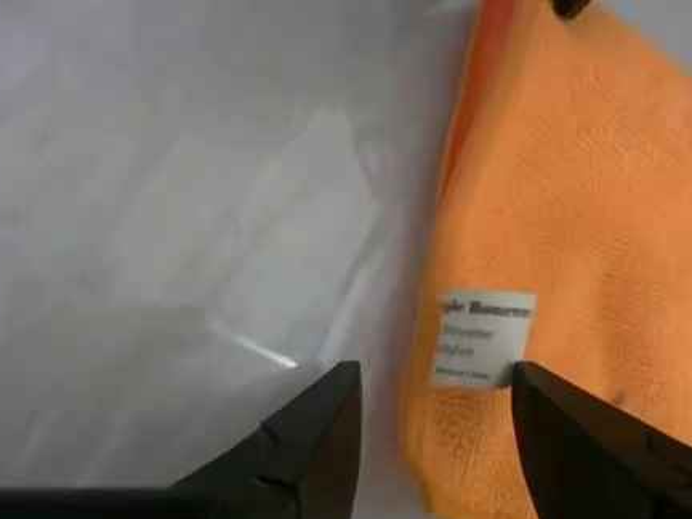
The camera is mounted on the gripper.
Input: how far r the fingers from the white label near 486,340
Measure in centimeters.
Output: 1.4 cm
